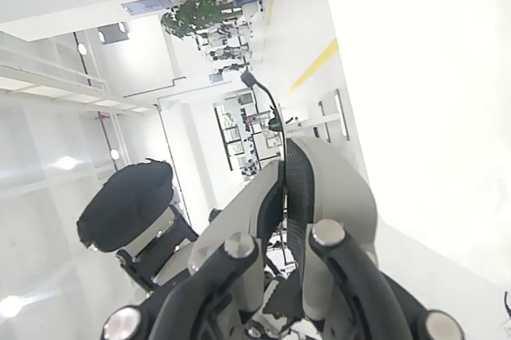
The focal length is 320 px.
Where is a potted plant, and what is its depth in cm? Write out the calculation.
Location: (200, 13)
Opposite edges: (164, 28), (221, 4)
Apparent size = √((221 − 164)² + (28 − 4)²) = 62 px
Real size ≈ 104.6 cm
Depth = focal length × real size ÷ apparent size = 320 × 104.6 ÷ 62 = 539.9 cm
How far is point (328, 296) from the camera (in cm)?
8.8
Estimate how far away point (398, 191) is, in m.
0.572
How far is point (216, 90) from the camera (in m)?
7.030
